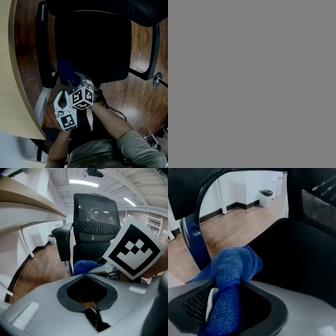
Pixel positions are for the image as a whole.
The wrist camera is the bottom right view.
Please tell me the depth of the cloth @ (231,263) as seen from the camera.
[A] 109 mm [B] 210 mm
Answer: [A] 109 mm
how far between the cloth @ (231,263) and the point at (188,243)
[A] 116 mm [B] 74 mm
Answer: [B] 74 mm
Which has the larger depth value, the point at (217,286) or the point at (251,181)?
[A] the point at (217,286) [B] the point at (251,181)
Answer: [B] the point at (251,181)
